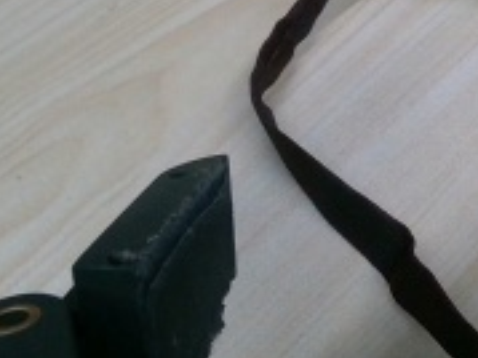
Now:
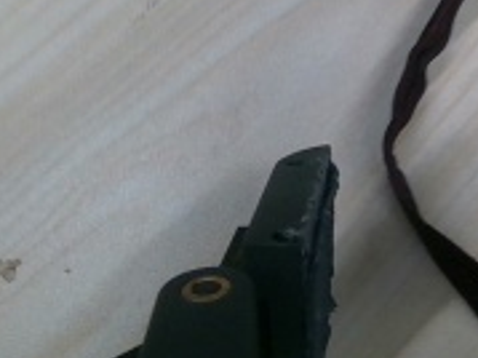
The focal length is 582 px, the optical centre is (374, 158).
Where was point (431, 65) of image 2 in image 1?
[300, 44]
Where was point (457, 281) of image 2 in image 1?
[306, 185]
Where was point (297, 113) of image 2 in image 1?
[202, 75]
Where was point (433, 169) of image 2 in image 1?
[298, 111]
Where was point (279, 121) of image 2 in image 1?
[188, 80]
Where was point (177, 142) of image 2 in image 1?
[114, 94]
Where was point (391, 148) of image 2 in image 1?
[260, 92]
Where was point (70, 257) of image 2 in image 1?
[23, 169]
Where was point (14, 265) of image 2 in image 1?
out of view
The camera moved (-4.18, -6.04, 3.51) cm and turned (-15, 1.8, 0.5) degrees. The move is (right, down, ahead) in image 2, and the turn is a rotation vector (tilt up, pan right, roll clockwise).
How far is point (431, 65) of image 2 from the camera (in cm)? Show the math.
Same point in image 1: (300, 44)
Lens distortion: small
Without the rotation = (300, 44) rotated by (15, -1.8, -0.5) degrees = (272, -127)
Disparity in y = -127 - 65 = -192 px
Pixels from centre = -127 - 158 = -285 px
Depth = (focal length × move down - pixels from centre × move ahead) / disparity = (582 × (-6.04) - (-285) × 3.51) / (-192) = (-3515.28 - (-1000.35)) / (-192) = -2514.93 / (-192) = 13.1 cm
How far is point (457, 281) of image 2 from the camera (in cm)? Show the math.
Same point in image 1: (306, 185)
Lens distortion: small
Without the rotation = (306, 185) rotated by (15, -1.8, -0.5) degrees = (285, 31)
Disparity in y = 31 - 281 = -250 px
Pixels from centre = 31 - 158 = -127 px
Depth = (focal length × move down - pixels from centre × move ahead) / disparity = (582 × (-6.04) - (-127) × 3.51) / (-250) = (-3515.28 - (-445.77)) / (-250) = -3069.51 / (-250) = 12.3 cm
